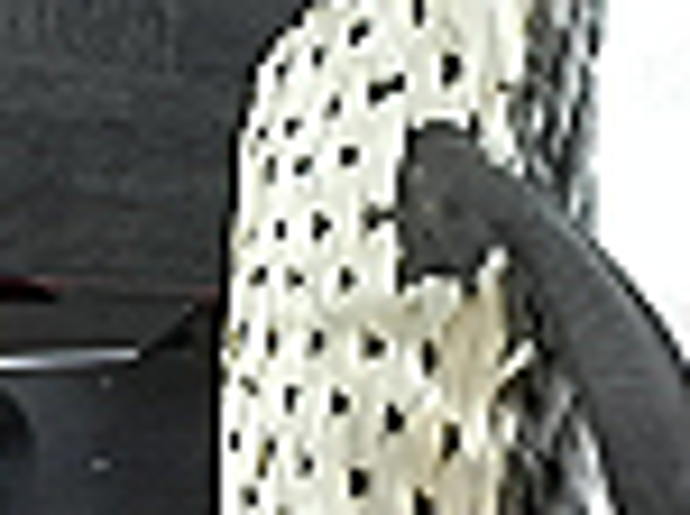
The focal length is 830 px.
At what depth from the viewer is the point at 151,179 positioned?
29.29 inches

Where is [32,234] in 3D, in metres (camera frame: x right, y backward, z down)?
(-0.251, -0.707, -0.019)

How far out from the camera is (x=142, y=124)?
738mm

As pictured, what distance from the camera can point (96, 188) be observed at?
72.7 cm

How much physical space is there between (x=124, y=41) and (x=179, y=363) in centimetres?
34.9

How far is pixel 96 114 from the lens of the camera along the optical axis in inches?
28.45

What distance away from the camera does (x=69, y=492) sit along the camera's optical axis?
0.468 meters

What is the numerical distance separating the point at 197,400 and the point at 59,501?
89mm

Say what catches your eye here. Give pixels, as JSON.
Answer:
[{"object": "basket", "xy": [354, 372]}]

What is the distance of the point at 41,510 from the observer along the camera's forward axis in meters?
0.460

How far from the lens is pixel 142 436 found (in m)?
0.487

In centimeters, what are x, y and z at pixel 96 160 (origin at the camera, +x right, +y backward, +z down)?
(-20.6, -72.5, -8.1)

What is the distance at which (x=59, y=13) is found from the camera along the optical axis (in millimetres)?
705
